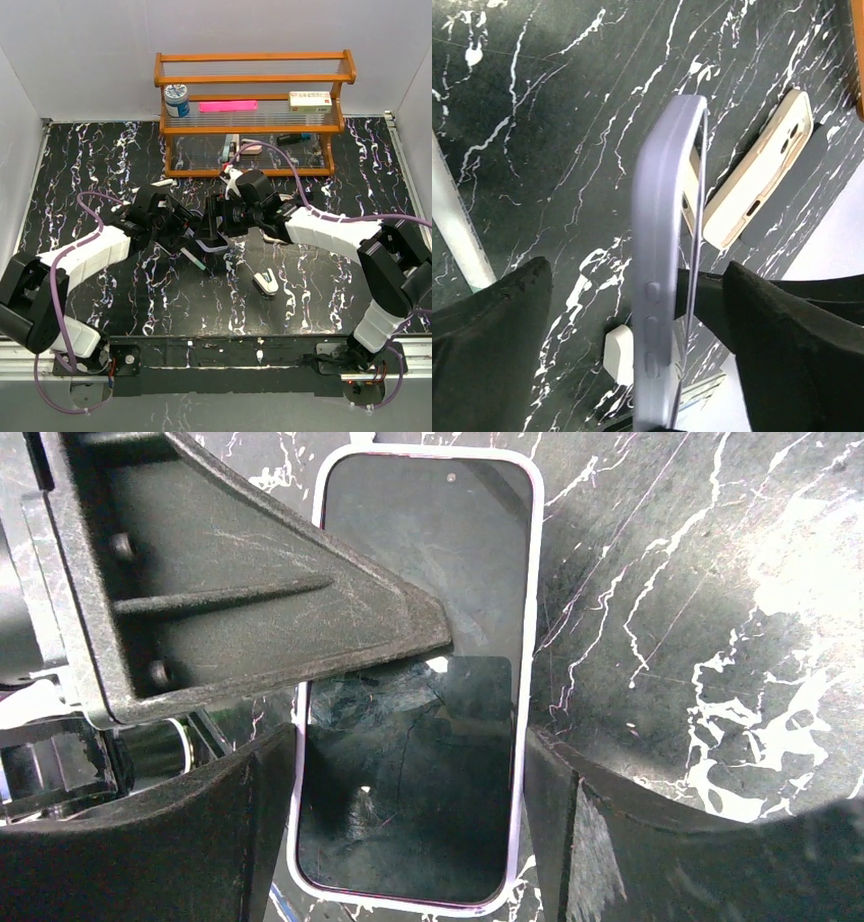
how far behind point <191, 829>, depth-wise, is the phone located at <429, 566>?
6.1 cm
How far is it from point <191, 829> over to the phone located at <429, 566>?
9.7 cm
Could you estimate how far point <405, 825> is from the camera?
14.3 cm
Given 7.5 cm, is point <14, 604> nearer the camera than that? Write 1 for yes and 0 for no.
0
